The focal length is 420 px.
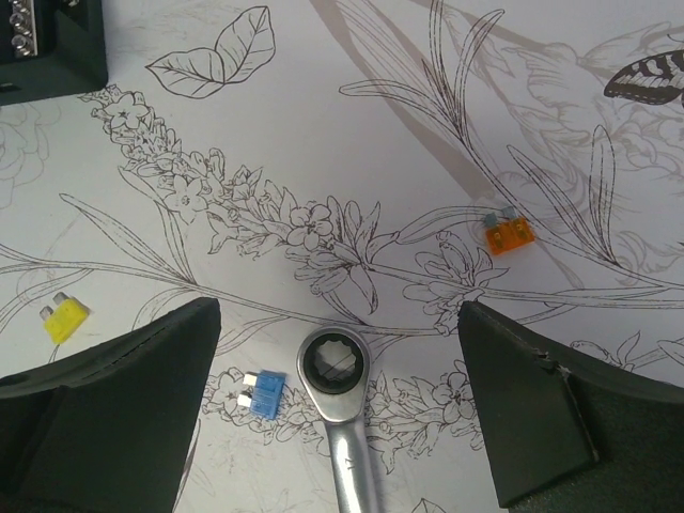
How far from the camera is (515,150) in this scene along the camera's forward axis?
19.0cm

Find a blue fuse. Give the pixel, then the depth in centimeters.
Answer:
(265, 392), 18.9 centimeters

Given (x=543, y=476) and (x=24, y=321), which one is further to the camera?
(x=24, y=321)

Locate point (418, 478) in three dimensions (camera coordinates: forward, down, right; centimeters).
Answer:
(18.5, 9.7, 3.2)

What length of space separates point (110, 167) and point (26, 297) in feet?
0.25

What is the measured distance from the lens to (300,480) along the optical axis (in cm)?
18.9

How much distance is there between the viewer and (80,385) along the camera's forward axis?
0.07m

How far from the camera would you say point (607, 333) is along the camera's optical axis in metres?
0.18

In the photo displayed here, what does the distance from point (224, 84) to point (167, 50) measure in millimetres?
35

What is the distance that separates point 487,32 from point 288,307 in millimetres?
158

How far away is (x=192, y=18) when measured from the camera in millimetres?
205

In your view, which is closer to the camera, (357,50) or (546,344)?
(546,344)

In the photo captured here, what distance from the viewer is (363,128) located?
19.6 cm

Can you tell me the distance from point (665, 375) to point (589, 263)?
0.06 metres

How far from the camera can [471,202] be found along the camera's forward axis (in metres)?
0.19

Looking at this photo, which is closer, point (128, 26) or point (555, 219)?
point (555, 219)

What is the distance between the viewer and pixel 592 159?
7.39 inches

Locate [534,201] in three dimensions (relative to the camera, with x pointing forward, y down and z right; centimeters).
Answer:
(18.8, -2.6, 8.5)
